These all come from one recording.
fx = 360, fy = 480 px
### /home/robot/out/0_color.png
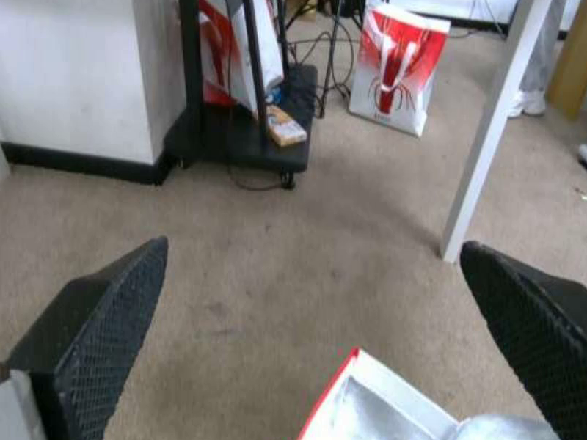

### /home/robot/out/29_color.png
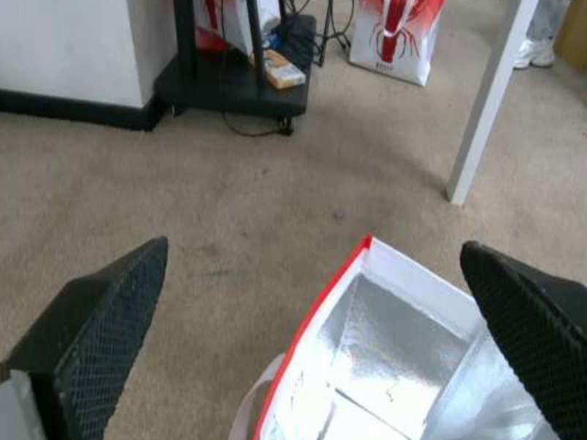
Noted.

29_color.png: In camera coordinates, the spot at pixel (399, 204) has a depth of 834 mm.
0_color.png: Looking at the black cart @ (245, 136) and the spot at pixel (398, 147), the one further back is the spot at pixel (398, 147).
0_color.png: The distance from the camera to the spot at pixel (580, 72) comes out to 1575 mm.
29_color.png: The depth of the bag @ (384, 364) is 305 mm.
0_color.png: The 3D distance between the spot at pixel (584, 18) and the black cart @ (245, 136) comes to 1530 mm.
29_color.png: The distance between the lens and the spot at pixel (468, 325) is 248 mm.
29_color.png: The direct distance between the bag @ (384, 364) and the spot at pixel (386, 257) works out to 88 mm.
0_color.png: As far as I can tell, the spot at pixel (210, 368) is 635 mm from the camera.
